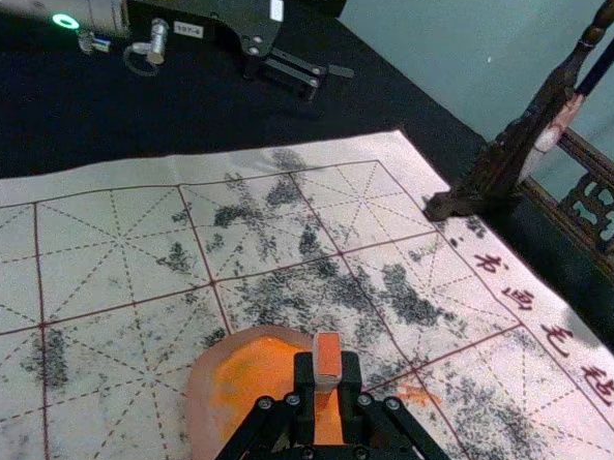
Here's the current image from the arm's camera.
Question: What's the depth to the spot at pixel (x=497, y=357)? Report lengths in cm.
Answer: Depth: 26.8 cm.

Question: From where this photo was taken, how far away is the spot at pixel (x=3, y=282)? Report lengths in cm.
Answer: About 24.1 cm.

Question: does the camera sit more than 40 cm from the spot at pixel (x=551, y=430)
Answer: no

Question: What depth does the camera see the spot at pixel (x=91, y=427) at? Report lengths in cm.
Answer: I'd estimate 19.8 cm.

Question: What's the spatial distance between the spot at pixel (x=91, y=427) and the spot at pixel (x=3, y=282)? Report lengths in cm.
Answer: Estimated: 10.9 cm.

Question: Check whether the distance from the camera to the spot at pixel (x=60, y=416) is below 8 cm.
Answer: no

